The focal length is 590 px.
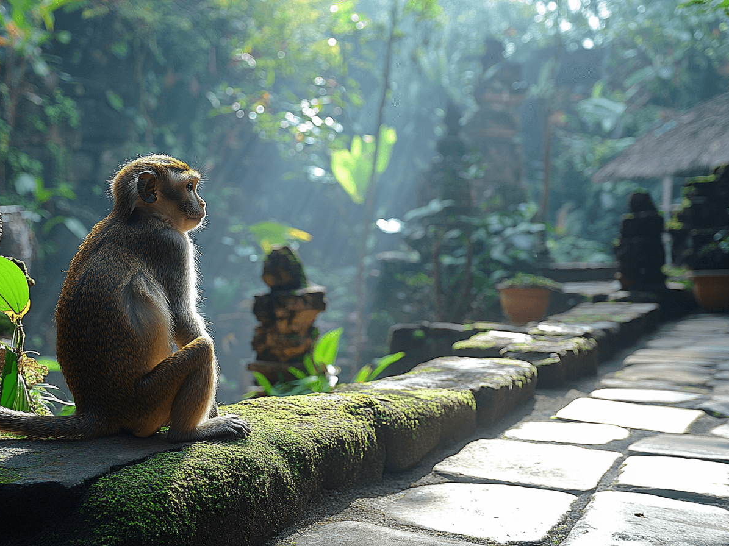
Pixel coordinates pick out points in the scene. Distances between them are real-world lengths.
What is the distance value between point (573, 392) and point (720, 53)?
18.8 meters

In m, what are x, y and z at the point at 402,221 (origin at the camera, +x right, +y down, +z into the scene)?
(1.32, -1.78, 20.50)

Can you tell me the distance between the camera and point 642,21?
2078 centimetres

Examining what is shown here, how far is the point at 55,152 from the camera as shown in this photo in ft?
44.4

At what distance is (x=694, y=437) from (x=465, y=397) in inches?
39.8

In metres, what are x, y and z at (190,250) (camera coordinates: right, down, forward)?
(-0.53, -0.07, 1.81)

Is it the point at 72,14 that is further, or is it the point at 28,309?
the point at 72,14

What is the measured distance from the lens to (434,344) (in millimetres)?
7347

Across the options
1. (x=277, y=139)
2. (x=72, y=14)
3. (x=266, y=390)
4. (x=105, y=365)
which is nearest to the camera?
(x=105, y=365)

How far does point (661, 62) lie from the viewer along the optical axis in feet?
64.6

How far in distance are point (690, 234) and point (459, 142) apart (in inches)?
319

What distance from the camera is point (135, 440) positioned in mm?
1551

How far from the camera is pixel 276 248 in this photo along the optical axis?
606cm

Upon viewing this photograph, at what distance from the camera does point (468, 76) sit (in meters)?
22.6

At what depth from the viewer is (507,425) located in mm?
2844

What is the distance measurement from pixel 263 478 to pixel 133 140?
52.1 ft

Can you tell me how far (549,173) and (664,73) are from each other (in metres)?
6.29

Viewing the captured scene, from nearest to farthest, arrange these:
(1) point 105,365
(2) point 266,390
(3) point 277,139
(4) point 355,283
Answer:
1. (1) point 105,365
2. (2) point 266,390
3. (3) point 277,139
4. (4) point 355,283

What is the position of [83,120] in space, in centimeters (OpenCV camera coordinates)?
(-720, -392, 1508)

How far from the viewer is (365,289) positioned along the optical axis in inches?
805

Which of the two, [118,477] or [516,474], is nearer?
[118,477]

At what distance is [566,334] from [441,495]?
2.89 m

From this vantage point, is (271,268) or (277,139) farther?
(277,139)
